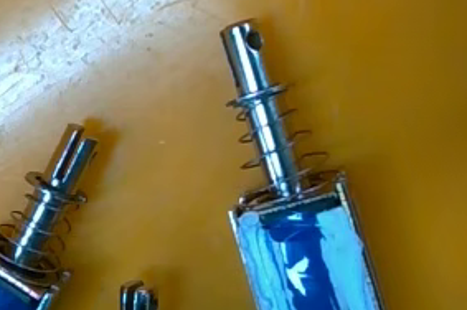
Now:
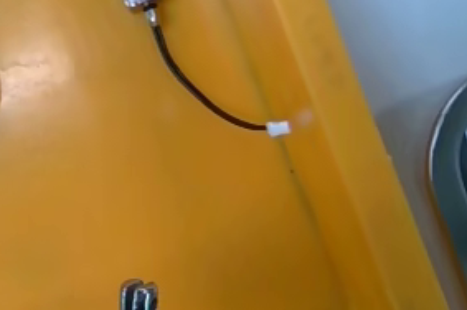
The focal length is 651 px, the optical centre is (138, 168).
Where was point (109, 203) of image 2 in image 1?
out of view
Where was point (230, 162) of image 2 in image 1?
out of view
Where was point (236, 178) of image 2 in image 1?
out of view
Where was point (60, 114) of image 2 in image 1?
out of view
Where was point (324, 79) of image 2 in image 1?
out of view
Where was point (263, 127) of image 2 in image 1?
out of view
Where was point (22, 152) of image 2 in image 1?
out of view
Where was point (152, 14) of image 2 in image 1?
out of view
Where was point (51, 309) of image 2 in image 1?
out of view
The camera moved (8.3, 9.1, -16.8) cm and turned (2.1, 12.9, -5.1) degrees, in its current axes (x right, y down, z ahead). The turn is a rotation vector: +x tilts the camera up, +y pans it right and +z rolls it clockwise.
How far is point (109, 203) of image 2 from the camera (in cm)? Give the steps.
Same point in image 1: out of view, so can't triangulate
Estimated depth ~ 27.4 cm
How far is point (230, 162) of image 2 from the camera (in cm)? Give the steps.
Same point in image 1: out of view, so can't triangulate
Estimated depth ~ 27.0 cm
